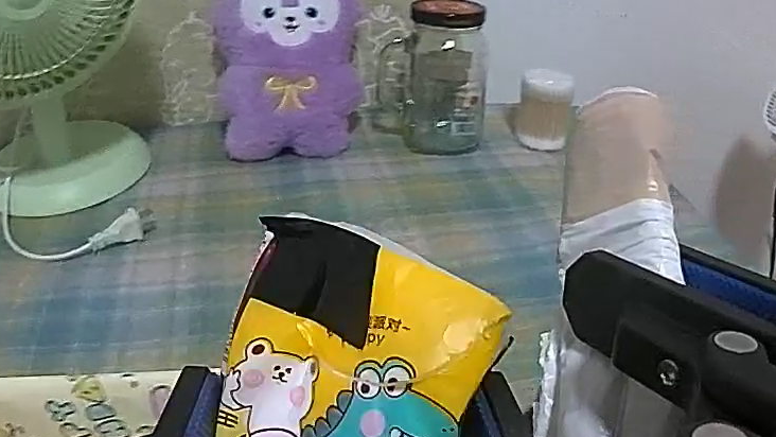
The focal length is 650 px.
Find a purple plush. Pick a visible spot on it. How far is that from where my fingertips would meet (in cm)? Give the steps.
Where the fingertips would meet: pixel (334, 385), depth ≈ 13.1 cm
Purple plush: pixel (291, 89), depth ≈ 58.0 cm
Ahead = object depth − fingertip depth = 58.0 − 13.1 = 44.9 cm
Right of the fingertips ≈ -4.0 cm
Down from the fingertips ≈ -14.8 cm
Distance = √(ahead² + right² + down²) = √(44.9² + (-4.0)² + (-14.8)²) = 47.4 cm
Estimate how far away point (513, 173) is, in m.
0.59
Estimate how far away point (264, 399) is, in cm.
11.2
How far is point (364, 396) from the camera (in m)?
0.10
